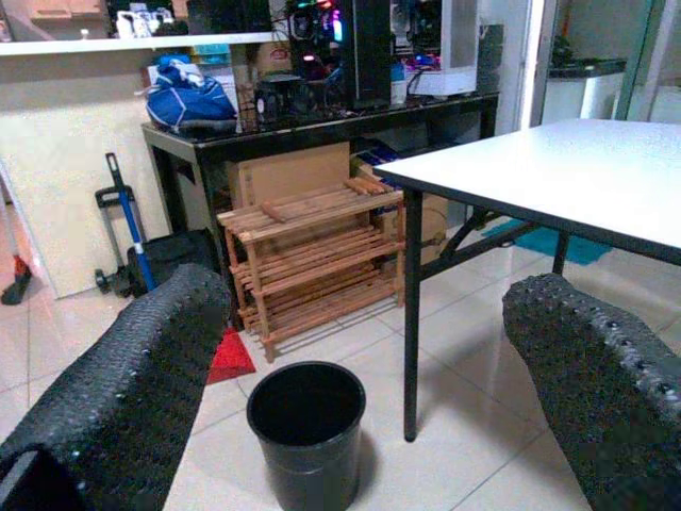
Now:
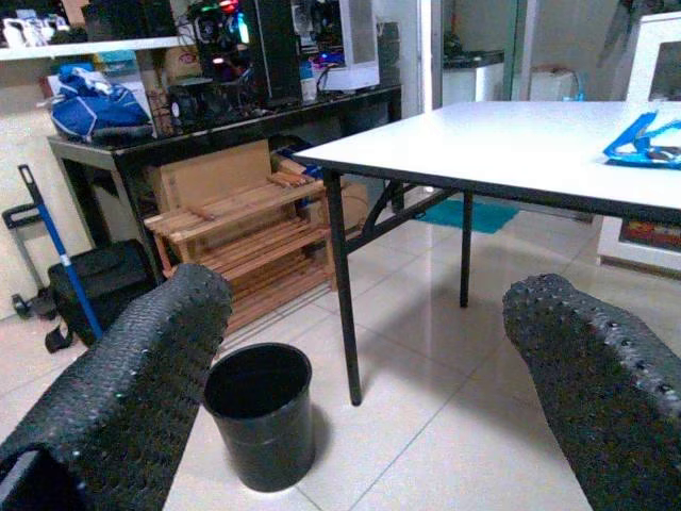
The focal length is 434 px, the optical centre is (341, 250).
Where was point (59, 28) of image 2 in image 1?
[164, 20]
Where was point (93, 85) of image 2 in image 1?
[186, 77]
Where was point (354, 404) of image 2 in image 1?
[407, 439]
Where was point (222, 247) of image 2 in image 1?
[291, 249]
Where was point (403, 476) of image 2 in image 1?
out of view
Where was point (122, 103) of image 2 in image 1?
[212, 96]
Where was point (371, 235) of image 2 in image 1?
[451, 261]
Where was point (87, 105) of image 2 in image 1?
[179, 97]
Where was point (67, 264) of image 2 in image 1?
[138, 250]
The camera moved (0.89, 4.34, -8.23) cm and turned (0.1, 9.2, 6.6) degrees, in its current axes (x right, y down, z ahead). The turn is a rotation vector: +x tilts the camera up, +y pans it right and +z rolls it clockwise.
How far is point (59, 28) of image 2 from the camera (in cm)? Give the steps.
In image 1: (164, 20)
Lens distortion: small
With the camera's turn undone = (164, 20) rotated by (-0.1, -9.2, -6.6) degrees = (48, 28)
Shift in x = 48 - 59 = -11 px
Pixels from centre = 48 - 341 = -293 px
Depth = (focal length * move right - pixels from centre * move ahead) / shift = (434 * 0.89 - (-293) * (-8.23)) / (-11) = (386.26 - 2411.39) / (-11) = -2025.13 / (-11) = 184.1 cm
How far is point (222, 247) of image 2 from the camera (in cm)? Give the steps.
In image 1: (291, 249)
Lens distortion: small
With the camera's turn undone = (291, 249) rotated by (-0.1, -9.2, -6.6) degrees = (219, 260)
Shift in y = 260 - 247 = 13 px
Pixels from centre = 260 - 250 = 10 px
Depth = (focal length * move down - pixels from centre * move ahead) / shift = (434 * 4.34 - 10 * (-8.23)) / 13 = (1883.56 - (-82.3)) / 13 = 1965.86 / 13 = 151.2 cm
